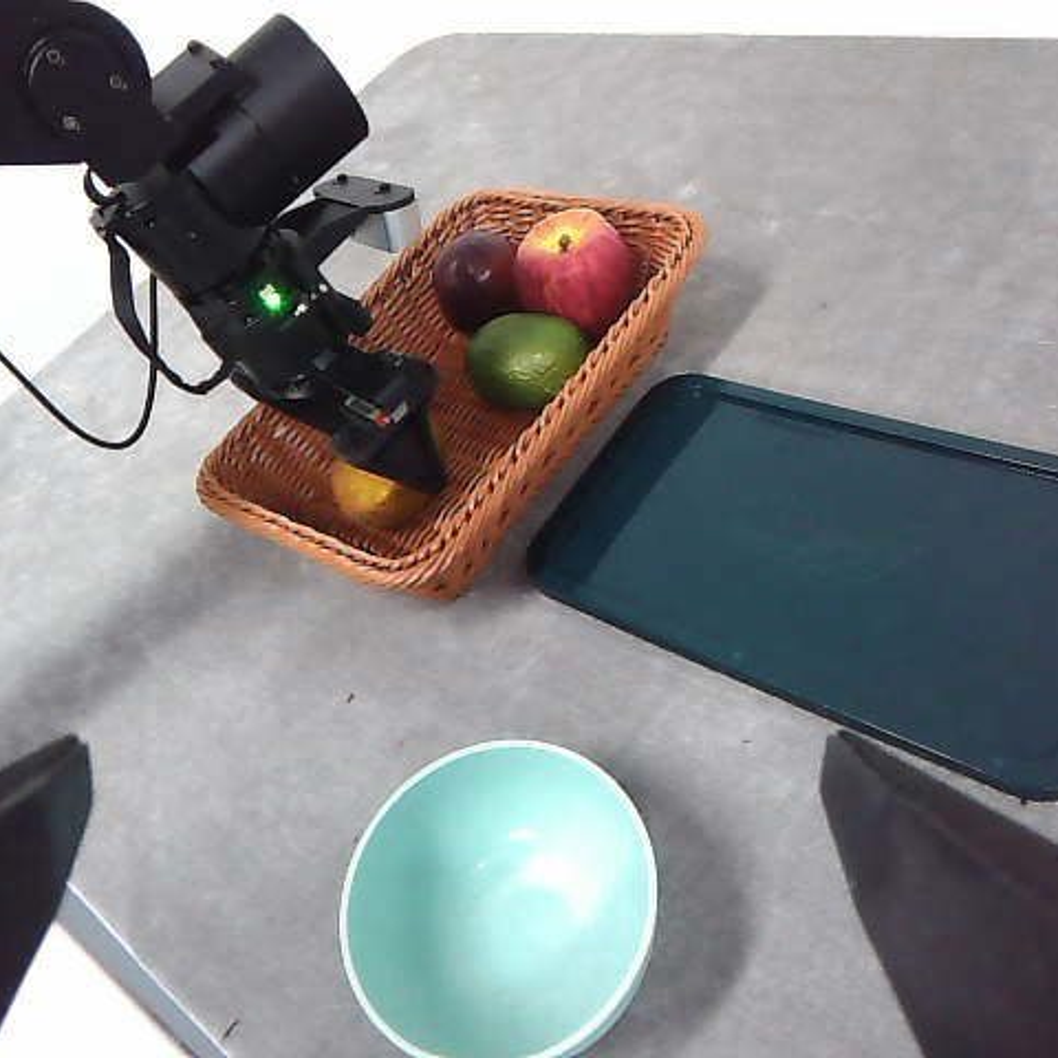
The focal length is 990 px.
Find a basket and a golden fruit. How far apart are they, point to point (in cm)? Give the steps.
Basket: pixel (463, 552), depth ≈ 49.1 cm
Golden fruit: pixel (373, 497), depth ≈ 53.2 cm
Offset across the image ≈ 5.6 cm
Depth offset = 53.2 − 49.1 = 4.1 cm
Distance = √(offset across the image² + depth offset²) = √(5.6² + 4.1²) = 6.9 cm
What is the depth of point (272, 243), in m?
0.442
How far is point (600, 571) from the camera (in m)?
0.502
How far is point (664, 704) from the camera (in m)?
0.449
